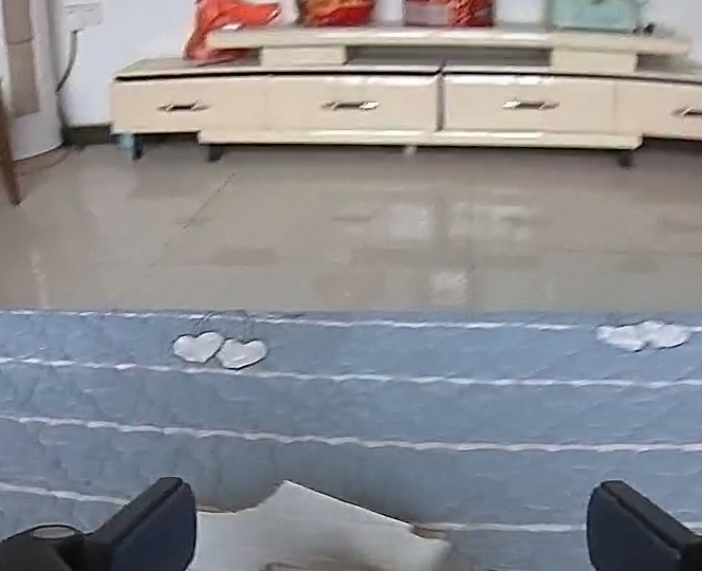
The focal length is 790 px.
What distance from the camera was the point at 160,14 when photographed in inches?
109.08

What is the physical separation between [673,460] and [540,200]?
6.423 ft

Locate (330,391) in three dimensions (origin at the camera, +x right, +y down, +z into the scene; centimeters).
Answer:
(-1.3, 6.6, 49.2)

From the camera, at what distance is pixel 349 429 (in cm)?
45.3

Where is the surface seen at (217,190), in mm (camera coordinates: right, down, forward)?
(-425, -300, 2465)

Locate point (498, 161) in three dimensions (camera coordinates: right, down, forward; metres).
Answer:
(0.498, -0.426, 2.632)

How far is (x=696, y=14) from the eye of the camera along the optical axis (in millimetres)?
2514

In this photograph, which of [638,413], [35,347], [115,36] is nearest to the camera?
[638,413]

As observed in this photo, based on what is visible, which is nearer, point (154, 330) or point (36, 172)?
point (154, 330)

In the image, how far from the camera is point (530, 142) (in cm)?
255.9

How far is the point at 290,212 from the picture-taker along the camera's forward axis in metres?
2.27

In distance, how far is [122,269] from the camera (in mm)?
1945

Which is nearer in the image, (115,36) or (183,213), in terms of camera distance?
(183,213)

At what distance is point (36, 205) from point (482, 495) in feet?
7.58

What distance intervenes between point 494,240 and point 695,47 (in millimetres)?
1259

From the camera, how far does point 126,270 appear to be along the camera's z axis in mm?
1945

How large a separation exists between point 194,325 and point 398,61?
7.136 ft

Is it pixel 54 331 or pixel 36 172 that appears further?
pixel 36 172

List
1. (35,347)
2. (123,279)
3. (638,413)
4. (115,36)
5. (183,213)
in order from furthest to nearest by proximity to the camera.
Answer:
(115,36) > (183,213) > (123,279) > (35,347) > (638,413)

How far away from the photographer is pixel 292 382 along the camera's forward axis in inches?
19.84

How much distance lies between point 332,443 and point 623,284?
1.48 m

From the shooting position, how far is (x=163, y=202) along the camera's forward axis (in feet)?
7.84

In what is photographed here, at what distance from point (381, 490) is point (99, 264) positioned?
1722 millimetres
